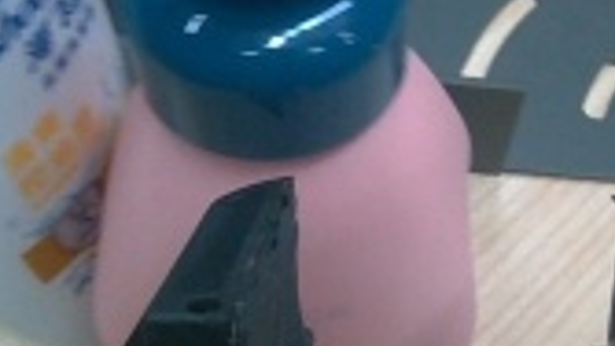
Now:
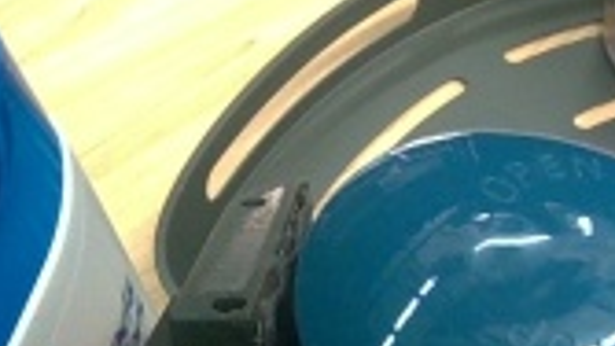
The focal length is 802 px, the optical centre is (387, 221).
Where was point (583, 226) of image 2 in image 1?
out of view
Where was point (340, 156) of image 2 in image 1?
out of view
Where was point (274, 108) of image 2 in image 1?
out of view
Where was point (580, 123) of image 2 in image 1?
out of view
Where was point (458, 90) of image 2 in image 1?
out of view
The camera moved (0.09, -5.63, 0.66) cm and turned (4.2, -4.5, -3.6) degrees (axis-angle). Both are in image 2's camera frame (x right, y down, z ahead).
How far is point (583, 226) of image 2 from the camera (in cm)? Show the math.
Same point in image 1: out of view, so can't triangulate
Depth ≈ 7.7 cm
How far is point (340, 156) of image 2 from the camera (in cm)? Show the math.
Same point in image 1: out of view, so can't triangulate
Depth ≈ 28.6 cm
